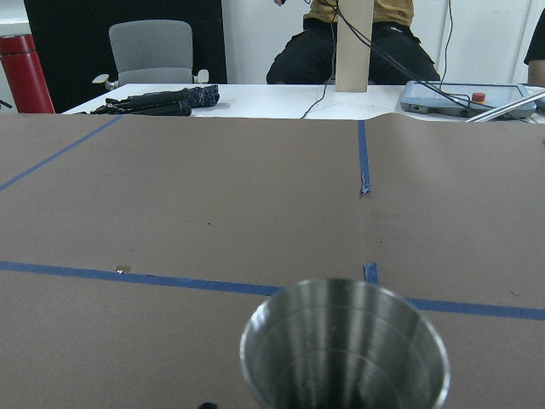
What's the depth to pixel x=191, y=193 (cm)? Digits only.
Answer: 42.2
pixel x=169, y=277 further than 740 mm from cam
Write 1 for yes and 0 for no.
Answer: 0
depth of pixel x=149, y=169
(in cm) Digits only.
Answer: 48.2
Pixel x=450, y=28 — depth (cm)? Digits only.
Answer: 219.5
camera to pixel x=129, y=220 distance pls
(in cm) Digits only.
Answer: 37.9
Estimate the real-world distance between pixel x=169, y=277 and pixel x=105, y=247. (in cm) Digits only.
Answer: 7.8
